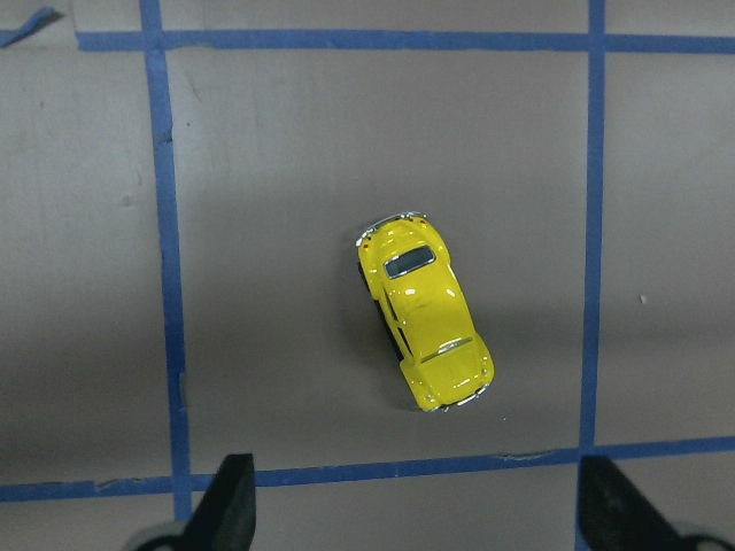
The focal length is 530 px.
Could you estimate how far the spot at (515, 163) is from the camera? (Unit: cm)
It's about 30.0 centimeters away.
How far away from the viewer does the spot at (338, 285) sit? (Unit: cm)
Its depth is about 29.8 centimeters.
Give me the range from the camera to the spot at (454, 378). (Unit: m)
0.283 meters, roughly.
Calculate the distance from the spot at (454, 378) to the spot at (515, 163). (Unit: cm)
Roughly 12.5 centimeters in a straight line.
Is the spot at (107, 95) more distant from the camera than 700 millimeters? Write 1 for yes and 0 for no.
0
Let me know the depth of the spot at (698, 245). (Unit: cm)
Depth: 31.9 centimeters.
